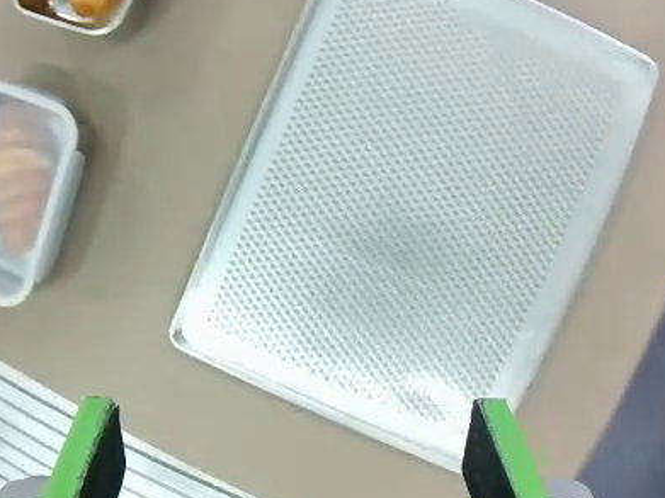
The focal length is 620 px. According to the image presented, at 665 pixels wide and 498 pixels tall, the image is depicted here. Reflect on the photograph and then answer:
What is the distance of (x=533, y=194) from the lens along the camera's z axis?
512mm

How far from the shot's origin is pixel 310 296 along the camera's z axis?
537mm

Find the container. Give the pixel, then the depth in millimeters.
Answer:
[9,192], 518 millimeters

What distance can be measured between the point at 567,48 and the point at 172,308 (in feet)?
1.397

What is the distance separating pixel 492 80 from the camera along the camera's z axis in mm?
507

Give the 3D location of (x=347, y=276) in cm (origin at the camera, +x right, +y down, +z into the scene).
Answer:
(1.3, 2.3, 53.2)

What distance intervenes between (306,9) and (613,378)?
430mm

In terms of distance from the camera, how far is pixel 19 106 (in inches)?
20.52

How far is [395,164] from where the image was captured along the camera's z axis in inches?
20.48

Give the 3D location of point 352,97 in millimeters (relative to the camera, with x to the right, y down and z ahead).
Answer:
(18, -129, 518)

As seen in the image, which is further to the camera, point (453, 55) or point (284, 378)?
point (284, 378)

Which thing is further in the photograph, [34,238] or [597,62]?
[34,238]

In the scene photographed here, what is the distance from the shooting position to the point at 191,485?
715 millimetres

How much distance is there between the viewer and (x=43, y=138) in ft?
1.749

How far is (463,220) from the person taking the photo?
0.519m

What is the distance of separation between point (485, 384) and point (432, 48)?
0.975 ft

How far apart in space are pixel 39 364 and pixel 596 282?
538mm
